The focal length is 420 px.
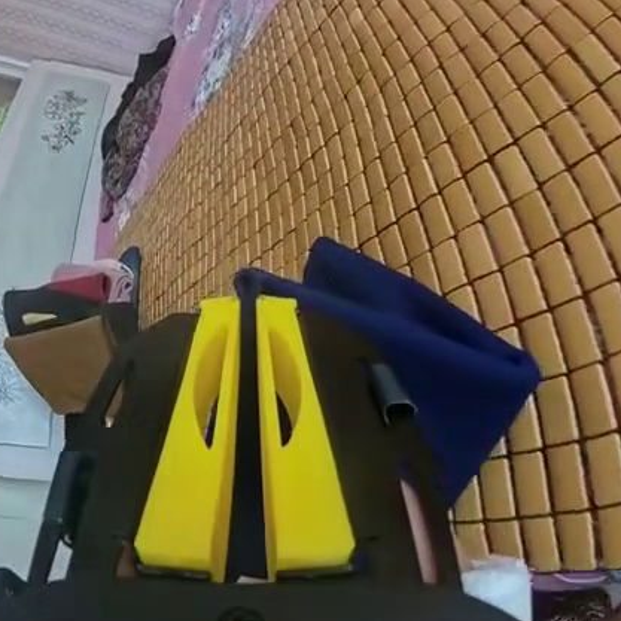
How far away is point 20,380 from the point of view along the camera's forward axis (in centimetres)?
112.5

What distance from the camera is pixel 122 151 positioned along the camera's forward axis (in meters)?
1.270

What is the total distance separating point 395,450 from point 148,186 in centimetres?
113.3

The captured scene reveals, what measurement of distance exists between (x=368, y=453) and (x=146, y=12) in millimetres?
2095

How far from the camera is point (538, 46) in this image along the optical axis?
256 millimetres

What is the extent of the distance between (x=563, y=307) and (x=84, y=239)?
1.575 m

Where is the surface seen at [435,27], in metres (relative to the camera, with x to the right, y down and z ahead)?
(0.130, -0.267, 0.341)

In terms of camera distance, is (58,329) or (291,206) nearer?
(291,206)

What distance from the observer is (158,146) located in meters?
1.048

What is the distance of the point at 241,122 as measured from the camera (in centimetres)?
64.1

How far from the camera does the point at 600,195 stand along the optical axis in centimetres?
22.0

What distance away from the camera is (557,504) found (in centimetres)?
21.0

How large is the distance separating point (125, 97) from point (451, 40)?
152.8 cm

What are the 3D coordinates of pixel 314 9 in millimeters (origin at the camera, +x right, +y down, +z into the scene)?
(21, -438, 521)

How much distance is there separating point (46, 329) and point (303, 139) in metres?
0.654

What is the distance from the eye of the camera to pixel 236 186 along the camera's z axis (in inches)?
24.19

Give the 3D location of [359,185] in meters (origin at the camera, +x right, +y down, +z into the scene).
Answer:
(0.050, -0.121, 0.398)

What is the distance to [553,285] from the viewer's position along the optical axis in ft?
0.786

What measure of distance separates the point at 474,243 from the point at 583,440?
15.0 centimetres

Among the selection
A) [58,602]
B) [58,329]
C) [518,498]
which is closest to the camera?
[58,602]

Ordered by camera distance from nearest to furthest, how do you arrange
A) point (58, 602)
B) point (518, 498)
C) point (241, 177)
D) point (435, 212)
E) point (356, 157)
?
point (58, 602) → point (518, 498) → point (435, 212) → point (356, 157) → point (241, 177)

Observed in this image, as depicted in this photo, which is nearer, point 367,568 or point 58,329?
point 367,568

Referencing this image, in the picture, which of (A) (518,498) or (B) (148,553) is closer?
(B) (148,553)
